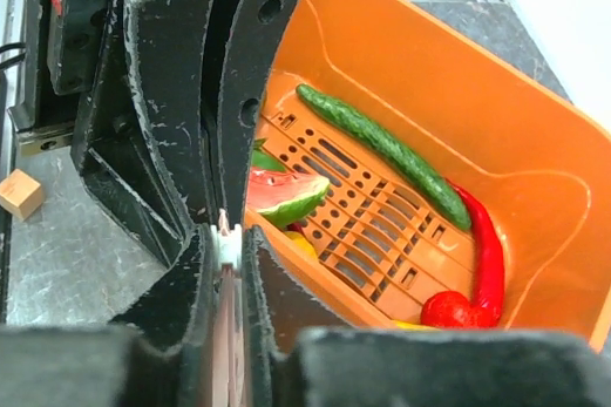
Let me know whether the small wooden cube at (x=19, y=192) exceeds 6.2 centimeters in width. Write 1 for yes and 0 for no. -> 0
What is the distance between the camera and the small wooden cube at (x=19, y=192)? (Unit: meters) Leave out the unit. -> 0.454
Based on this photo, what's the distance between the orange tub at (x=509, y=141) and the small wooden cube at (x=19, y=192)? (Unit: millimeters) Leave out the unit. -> 452
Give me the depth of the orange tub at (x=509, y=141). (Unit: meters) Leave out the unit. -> 0.470
